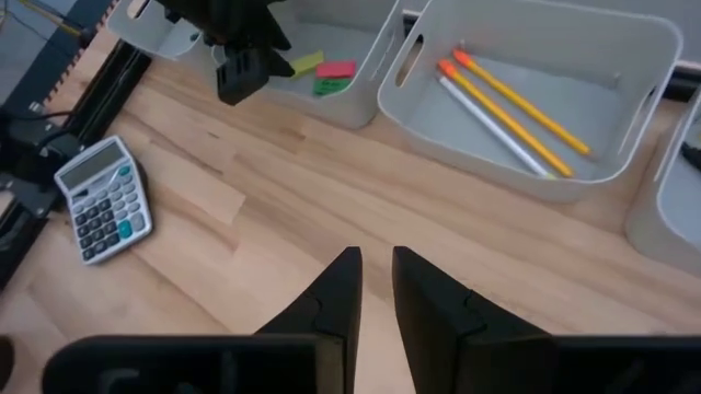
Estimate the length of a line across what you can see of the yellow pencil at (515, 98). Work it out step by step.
Physical size ≈ 16.9 cm
Edges: (454, 51), (588, 153)
Size in pixels = √((588 − 454)² + (153 − 51)²) = 168 px
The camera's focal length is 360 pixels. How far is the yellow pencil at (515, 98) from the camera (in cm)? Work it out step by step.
Depth = focal length × physical size / size in pixels = 360 × 16.9 / 168 = 36.2 cm
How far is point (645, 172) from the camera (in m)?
0.299
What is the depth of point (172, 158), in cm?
49.4
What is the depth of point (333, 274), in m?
0.084
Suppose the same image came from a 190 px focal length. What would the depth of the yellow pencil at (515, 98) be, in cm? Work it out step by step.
Depth = focal length × physical size / size in pixels = 190 × 16.9 / 168 = 19.1 cm
